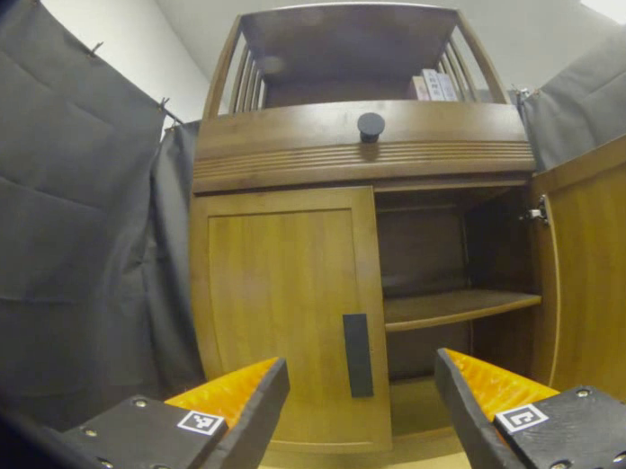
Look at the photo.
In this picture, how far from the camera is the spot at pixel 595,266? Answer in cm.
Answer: Close to 26.3 centimetres.
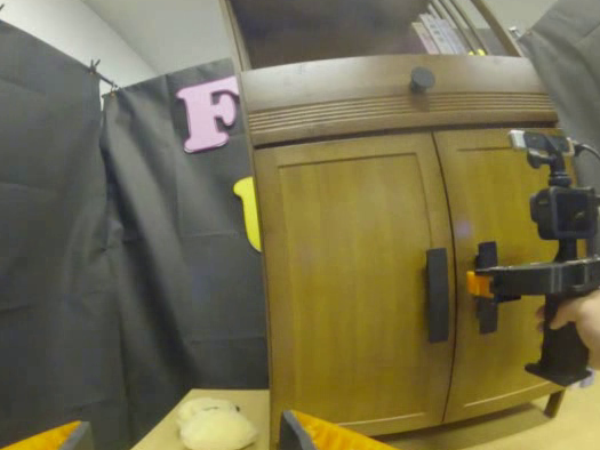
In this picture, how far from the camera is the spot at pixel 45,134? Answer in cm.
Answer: Close to 112.1 centimetres.
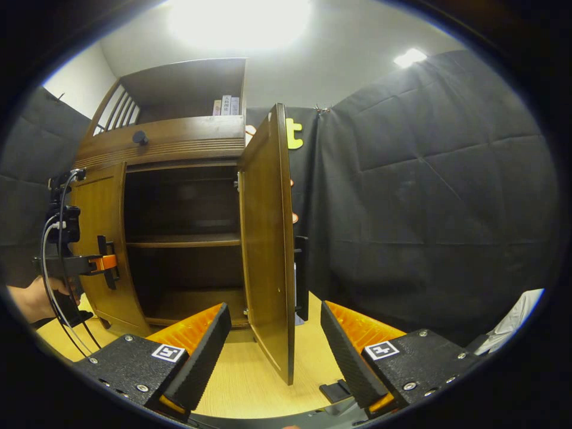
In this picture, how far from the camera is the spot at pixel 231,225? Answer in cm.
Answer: Close to 69.3 centimetres.
